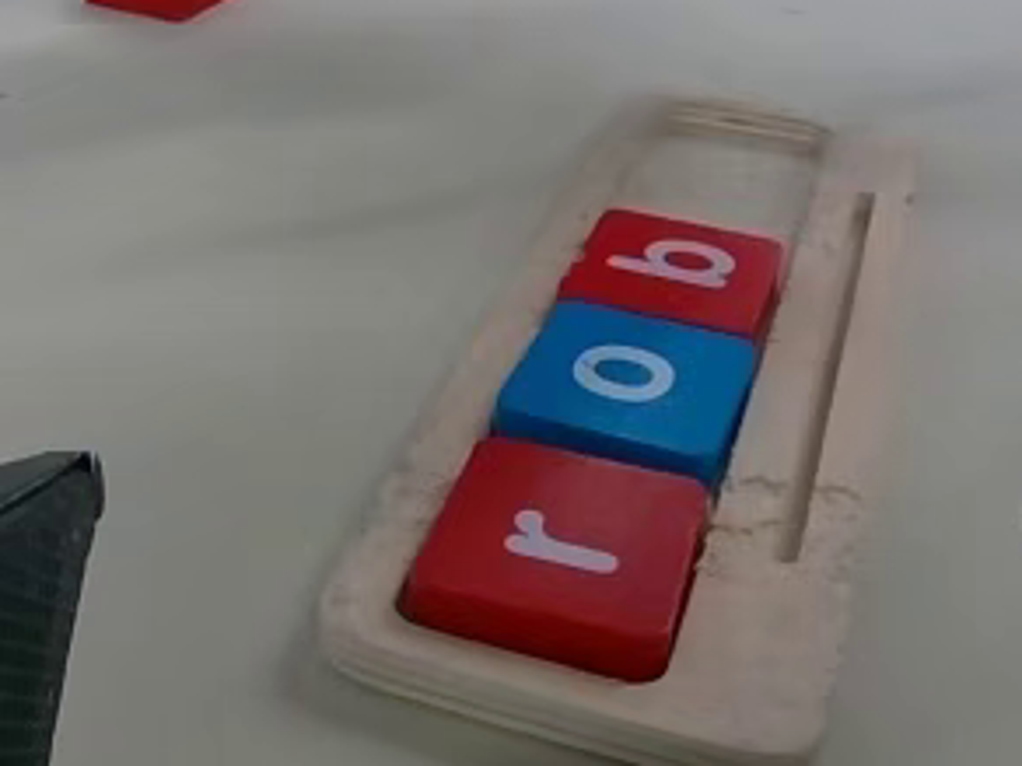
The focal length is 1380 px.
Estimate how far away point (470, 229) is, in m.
0.248
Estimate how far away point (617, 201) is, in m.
0.251
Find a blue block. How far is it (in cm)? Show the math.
Pixel: (617, 383)
Opposite edges: (521, 362), (739, 416)
Apparent span = √((739 - 521)² + (416 - 362)²) = 225 px
Real span ≈ 3.1 cm
Distance = focal length · real span / apparent span = 1380 · 3.1 / 225 = 19.0 cm
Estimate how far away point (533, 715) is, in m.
0.154
